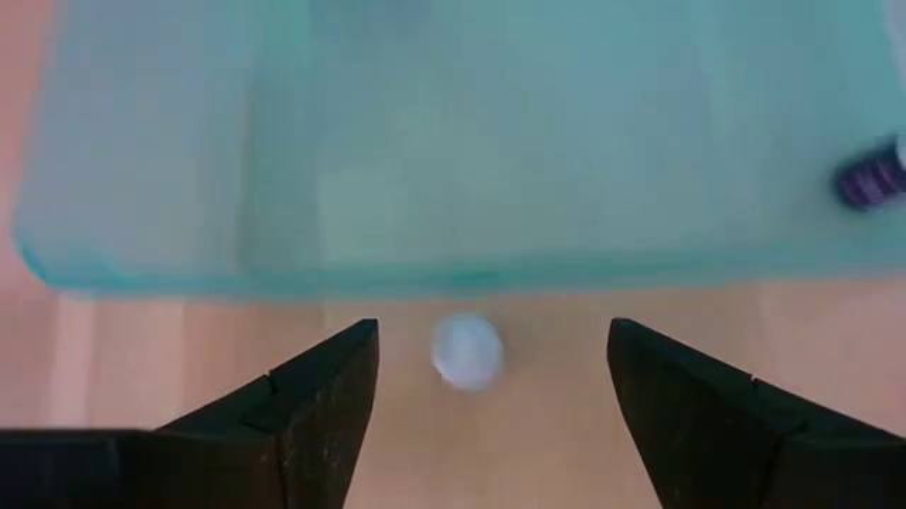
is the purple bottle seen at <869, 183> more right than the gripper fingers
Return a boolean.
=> True
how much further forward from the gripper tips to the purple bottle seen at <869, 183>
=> About 0.046m along the axis.
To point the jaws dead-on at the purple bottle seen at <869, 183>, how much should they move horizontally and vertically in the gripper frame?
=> Shift 0.119m to the right and 0.030m up.
